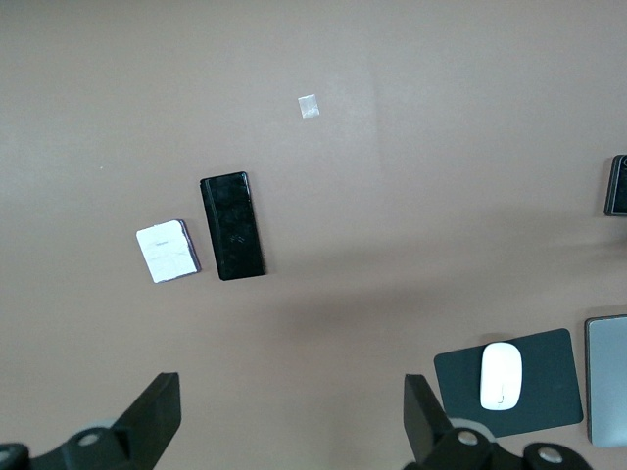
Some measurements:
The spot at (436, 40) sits 20.0 in from the camera.
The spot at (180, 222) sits 22.3 in from the camera.
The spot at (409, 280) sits 22.4 in from the camera.
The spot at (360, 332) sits 23.2 in from the camera.
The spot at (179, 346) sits 24.2 in from the camera.
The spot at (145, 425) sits 4.8 in from the camera.
